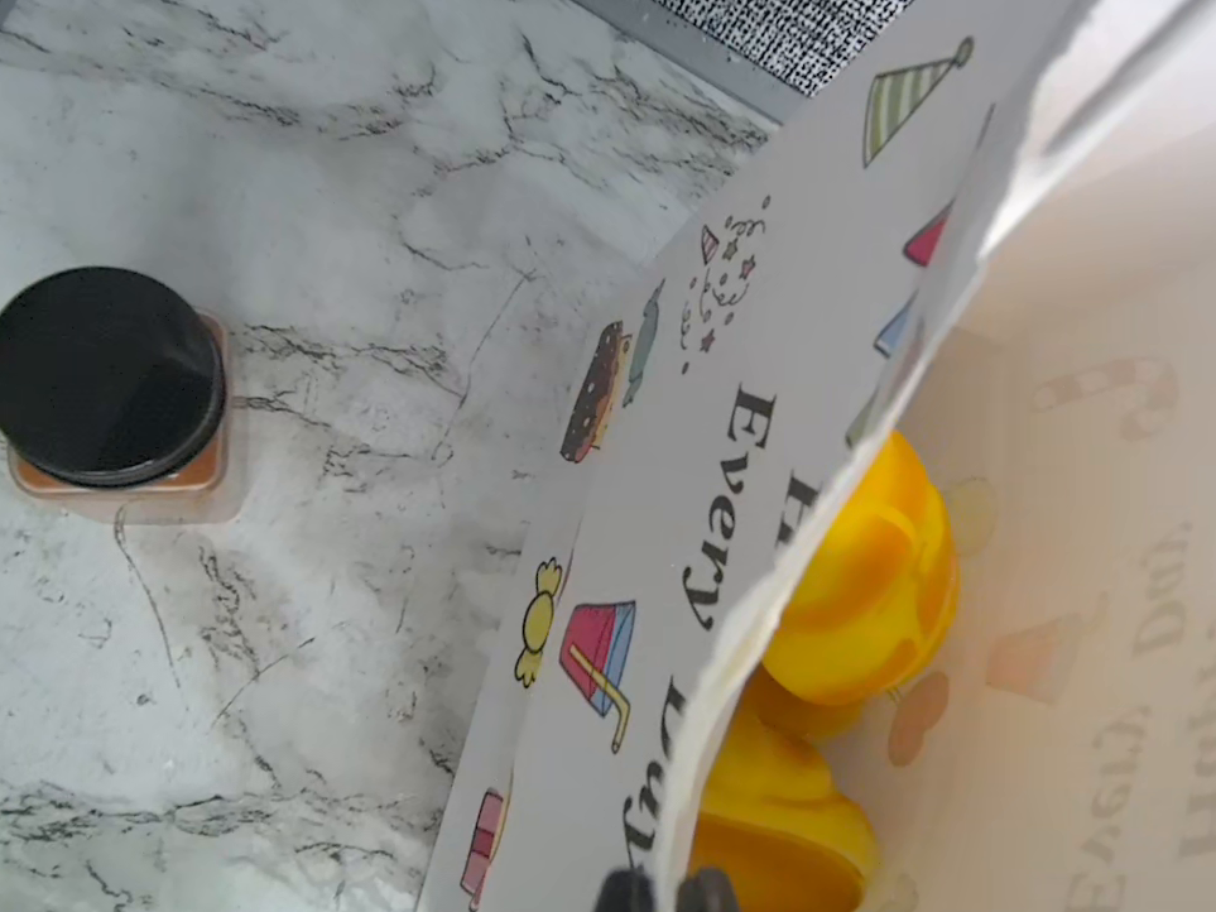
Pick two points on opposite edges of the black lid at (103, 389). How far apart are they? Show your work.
Physical span ≈ 4.3 cm
Edge pixels: (103, 267), (103, 486)
Apparent span = 486 − 267 = 219 px
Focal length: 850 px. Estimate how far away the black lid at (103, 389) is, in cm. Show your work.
Distance = focal length × physical span ÷ apparent span = 850 × 4.3 ÷ 219 = 16.7 cm
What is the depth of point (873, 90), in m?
0.121
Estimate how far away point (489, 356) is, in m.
0.314
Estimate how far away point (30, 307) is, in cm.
17.1
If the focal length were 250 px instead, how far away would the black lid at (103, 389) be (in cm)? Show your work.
Distance = focal length × physical span ÷ apparent span = 250 × 4.3 ÷ 219 = 4.9 cm
